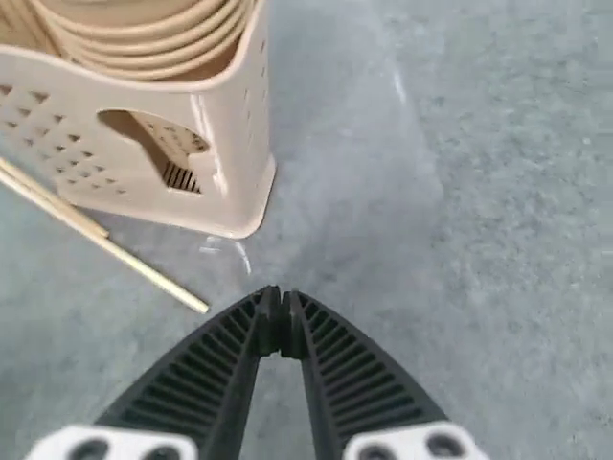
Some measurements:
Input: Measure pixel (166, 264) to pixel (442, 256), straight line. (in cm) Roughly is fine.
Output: 19
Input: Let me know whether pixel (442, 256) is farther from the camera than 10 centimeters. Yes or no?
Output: yes
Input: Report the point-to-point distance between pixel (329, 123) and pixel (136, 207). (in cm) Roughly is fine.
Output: 16
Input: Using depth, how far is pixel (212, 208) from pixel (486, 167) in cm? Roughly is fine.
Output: 21
